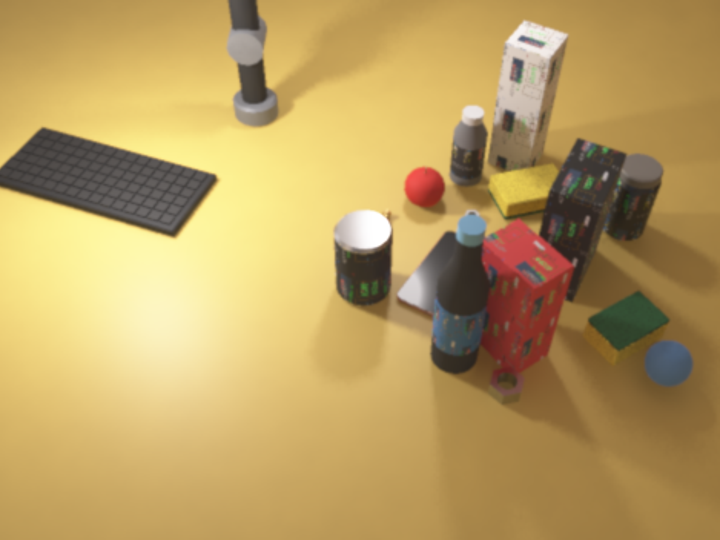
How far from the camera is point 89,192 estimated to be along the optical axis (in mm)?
1188

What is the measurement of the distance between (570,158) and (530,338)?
233 millimetres

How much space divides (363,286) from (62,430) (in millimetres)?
393

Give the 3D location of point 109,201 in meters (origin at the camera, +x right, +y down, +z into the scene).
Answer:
(-0.355, -0.096, 1.175)

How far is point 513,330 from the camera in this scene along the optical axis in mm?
935

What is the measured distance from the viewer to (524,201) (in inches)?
45.42

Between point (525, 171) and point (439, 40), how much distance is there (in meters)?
0.406

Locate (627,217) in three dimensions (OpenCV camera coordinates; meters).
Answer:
(0.370, -0.074, 1.102)

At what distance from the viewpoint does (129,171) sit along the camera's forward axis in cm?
122.0

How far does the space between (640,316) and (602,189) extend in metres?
0.175

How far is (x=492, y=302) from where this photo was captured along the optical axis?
0.950 m

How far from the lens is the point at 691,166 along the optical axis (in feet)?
4.105

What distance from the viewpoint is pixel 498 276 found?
2.994ft

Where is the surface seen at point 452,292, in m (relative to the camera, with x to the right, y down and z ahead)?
(0.102, 0.025, 0.888)

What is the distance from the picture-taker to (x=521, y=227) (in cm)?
92.3

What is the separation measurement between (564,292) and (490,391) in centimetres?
15.3

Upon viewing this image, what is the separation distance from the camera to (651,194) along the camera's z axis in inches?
42.16
